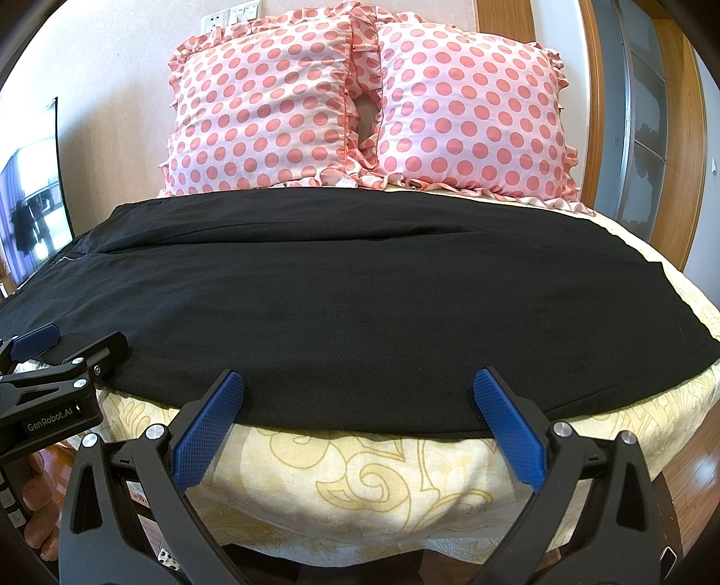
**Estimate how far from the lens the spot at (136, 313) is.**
155 mm

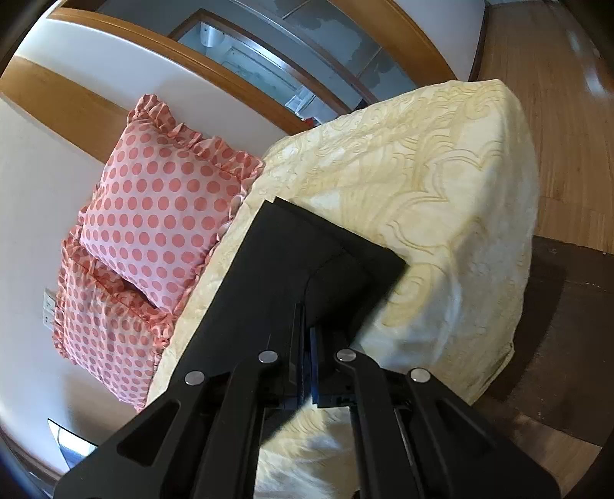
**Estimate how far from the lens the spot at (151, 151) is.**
414 mm

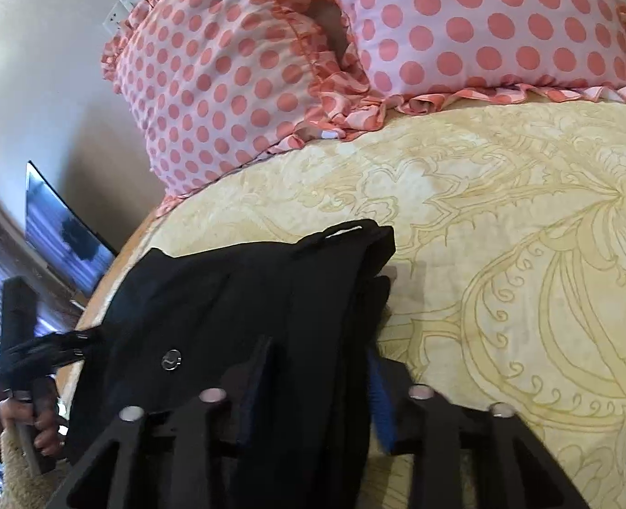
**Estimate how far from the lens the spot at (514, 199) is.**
133 mm

